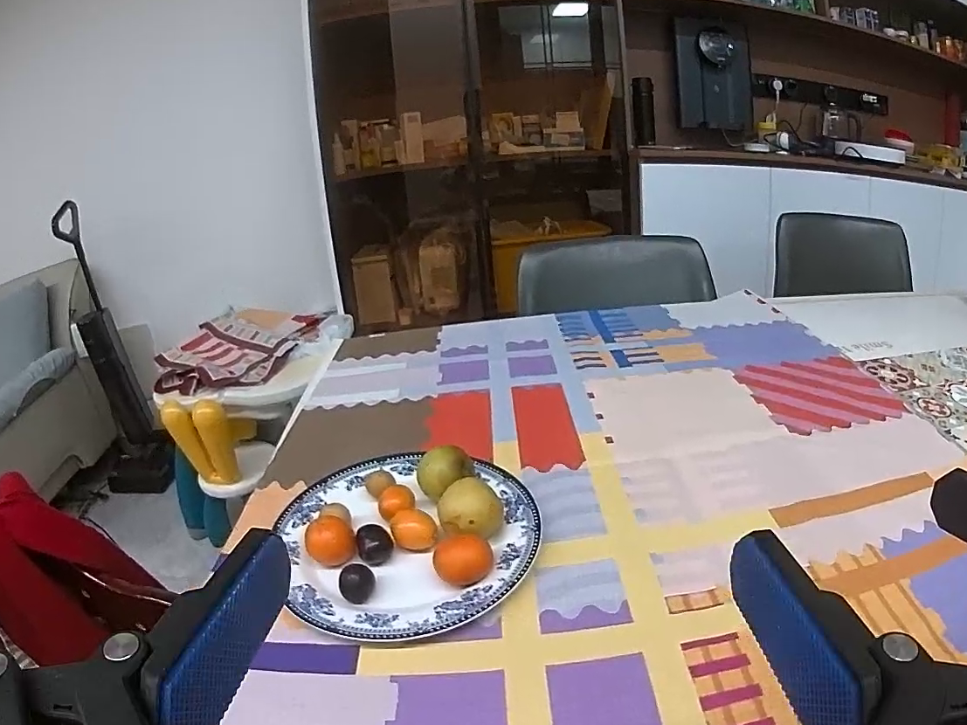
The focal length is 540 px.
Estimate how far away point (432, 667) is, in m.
0.30
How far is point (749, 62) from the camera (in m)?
1.45
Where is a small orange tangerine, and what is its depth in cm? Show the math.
Location: (460, 558)
Edges: (432, 560), (493, 560)
Size in the image = 493 − 432 = 61 px
Actual size ≈ 4.1 cm
Depth = focal length × actual size / size in the image = 540 × 4.1 / 61 = 36.3 cm
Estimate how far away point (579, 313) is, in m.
0.88
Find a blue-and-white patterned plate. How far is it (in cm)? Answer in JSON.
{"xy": [411, 605], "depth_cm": 34.0}
